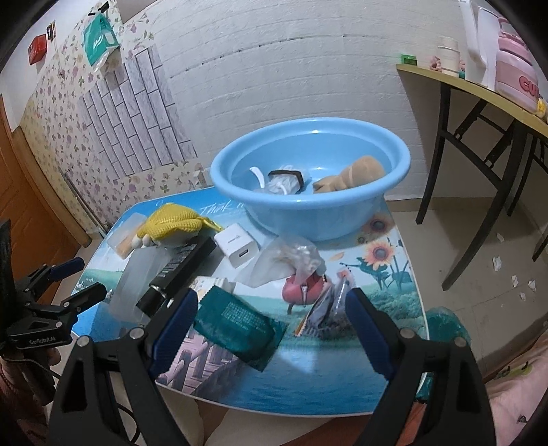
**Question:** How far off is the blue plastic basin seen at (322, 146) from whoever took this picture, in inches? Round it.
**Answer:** It's roughly 13 inches from the lens.

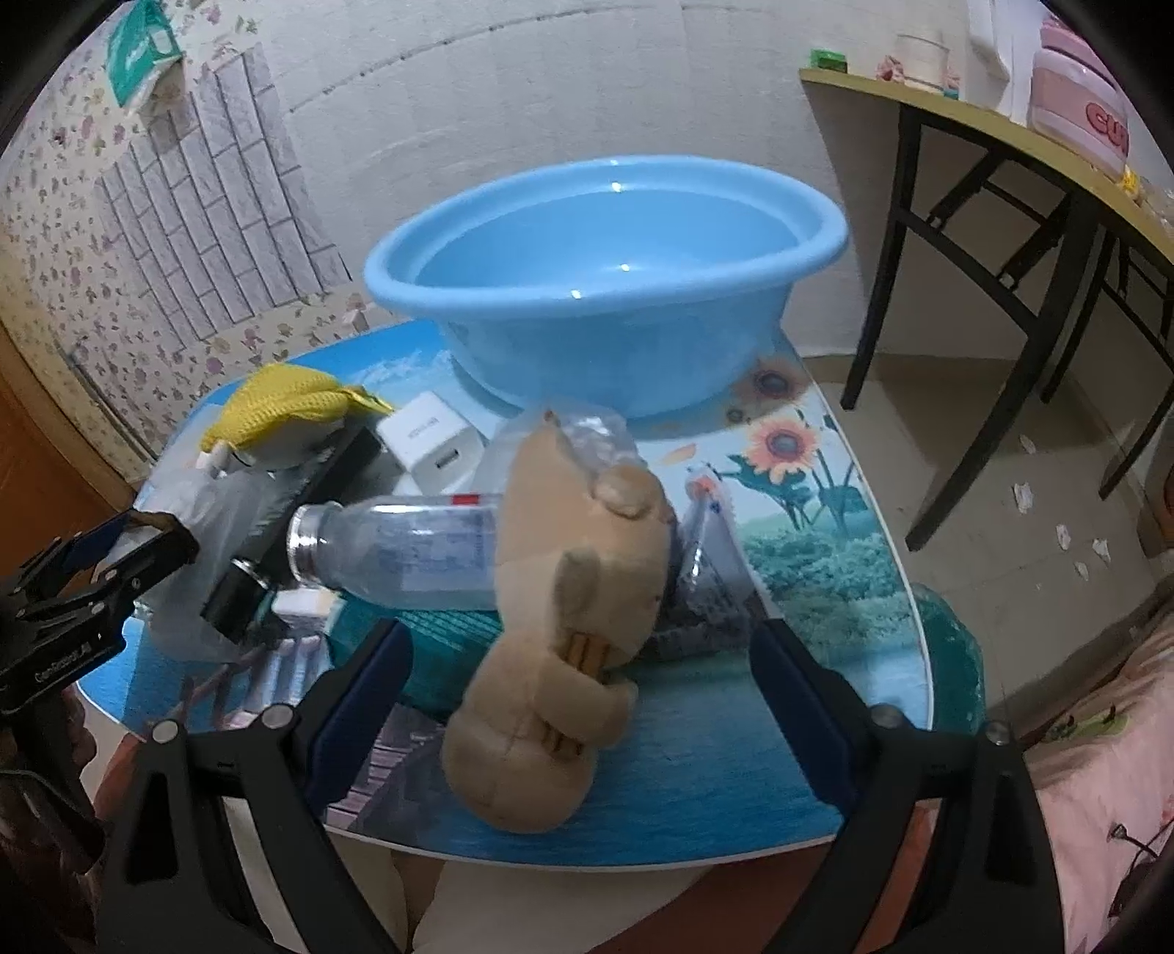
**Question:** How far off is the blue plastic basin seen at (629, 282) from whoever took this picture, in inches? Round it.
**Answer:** It's roughly 5 inches from the lens.

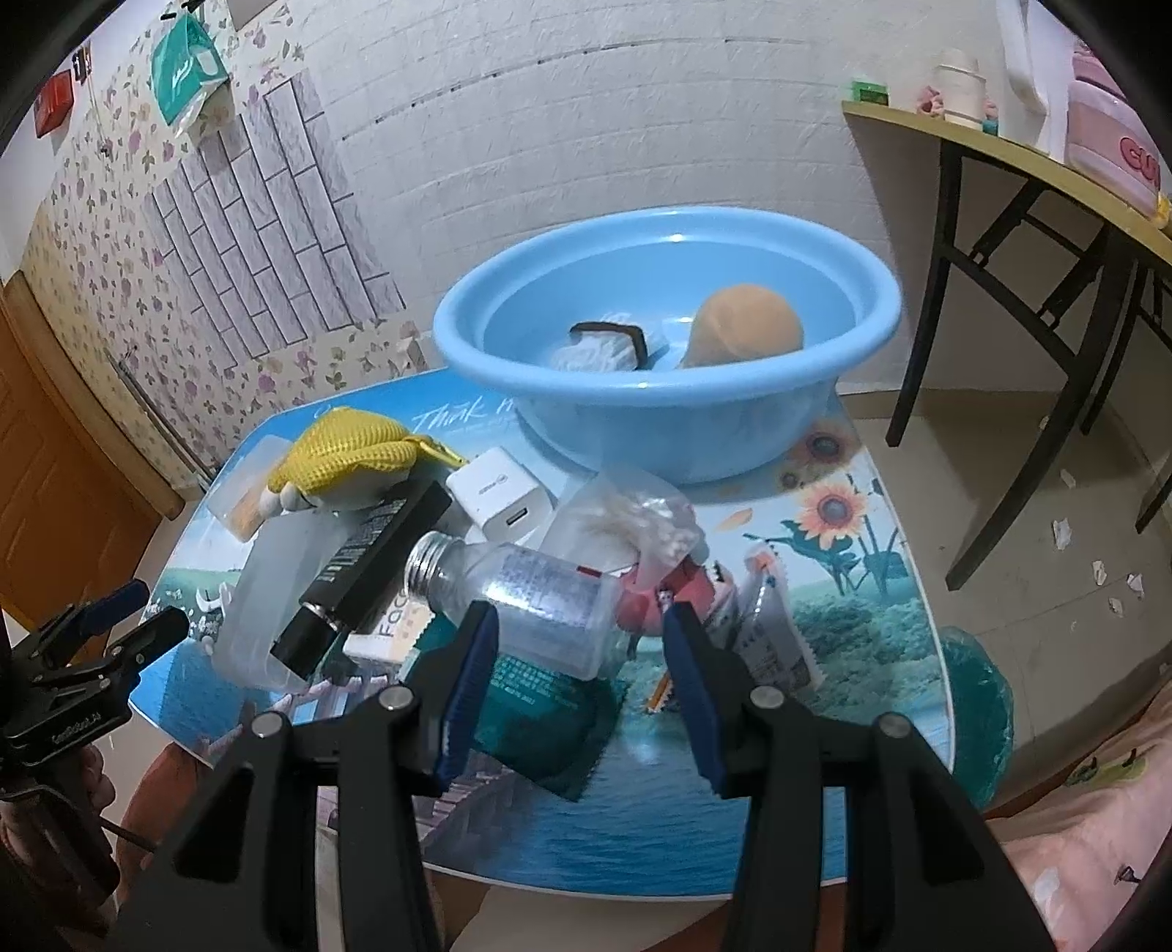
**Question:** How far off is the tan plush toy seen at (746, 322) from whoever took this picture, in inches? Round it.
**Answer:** It's roughly 6 inches from the lens.

